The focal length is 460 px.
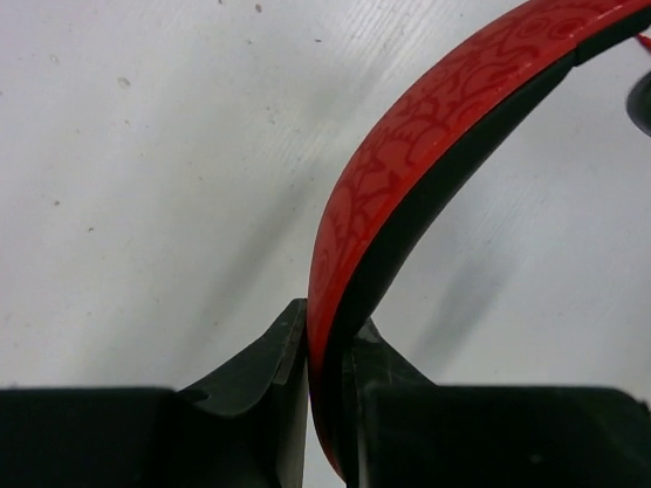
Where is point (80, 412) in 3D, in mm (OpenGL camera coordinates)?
(-18, -12, -32)

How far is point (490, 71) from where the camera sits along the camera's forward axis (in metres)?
0.08

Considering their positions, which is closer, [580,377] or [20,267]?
[20,267]

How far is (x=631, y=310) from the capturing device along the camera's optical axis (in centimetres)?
39.8

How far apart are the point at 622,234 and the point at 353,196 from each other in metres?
0.39

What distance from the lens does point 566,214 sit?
37.8 centimetres

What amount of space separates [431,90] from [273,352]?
64 mm

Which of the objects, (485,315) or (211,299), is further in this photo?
(485,315)

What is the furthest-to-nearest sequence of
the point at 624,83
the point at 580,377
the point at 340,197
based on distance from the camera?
the point at 580,377, the point at 624,83, the point at 340,197

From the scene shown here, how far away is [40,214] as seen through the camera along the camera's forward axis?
327 mm

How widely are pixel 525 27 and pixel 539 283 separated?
0.34m

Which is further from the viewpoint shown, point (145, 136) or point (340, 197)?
point (145, 136)

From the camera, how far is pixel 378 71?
34.3cm

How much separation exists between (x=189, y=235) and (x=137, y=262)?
0.04 meters

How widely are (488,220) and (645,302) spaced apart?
177mm

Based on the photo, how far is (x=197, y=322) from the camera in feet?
1.15

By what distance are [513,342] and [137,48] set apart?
1.229 feet

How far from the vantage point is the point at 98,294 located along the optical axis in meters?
0.34

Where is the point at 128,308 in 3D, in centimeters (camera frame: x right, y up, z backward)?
(-14.8, -4.8, -34.4)

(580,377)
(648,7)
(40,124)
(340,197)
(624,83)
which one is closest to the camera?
(648,7)

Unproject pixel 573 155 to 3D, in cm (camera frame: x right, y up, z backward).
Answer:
(20.7, 7.4, -37.1)

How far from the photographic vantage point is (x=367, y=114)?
13.64 inches

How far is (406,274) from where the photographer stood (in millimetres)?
367
